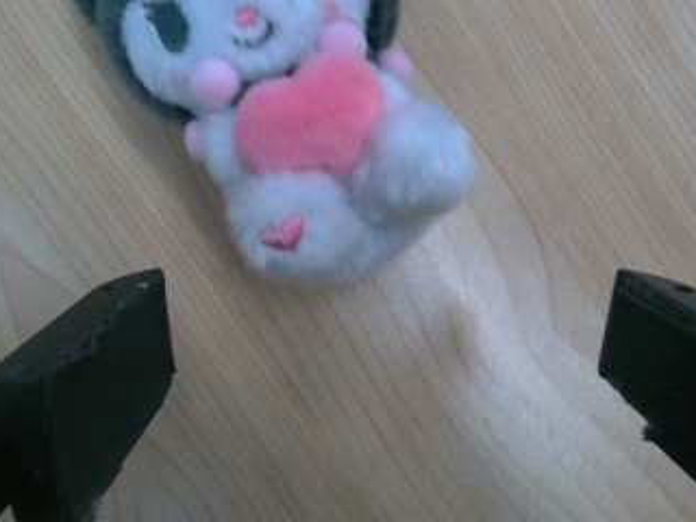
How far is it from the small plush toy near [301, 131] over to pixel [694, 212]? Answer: The vector from the small plush toy near [301, 131] to pixel [694, 212] has a length of 0.132 m.
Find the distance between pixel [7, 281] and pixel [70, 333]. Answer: The real-world distance between pixel [7, 281] and pixel [70, 333] is approximately 0.084 m.
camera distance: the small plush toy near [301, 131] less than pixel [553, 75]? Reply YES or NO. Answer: YES
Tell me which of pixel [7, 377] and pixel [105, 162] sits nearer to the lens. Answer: Of pixel [7, 377] and pixel [105, 162], nearest the camera position is pixel [7, 377].
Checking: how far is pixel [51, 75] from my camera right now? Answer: The photo places pixel [51, 75] at a depth of 0.139 m.
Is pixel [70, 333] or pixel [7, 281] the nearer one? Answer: Between pixel [70, 333] and pixel [7, 281], the lens is nearest to pixel [70, 333].
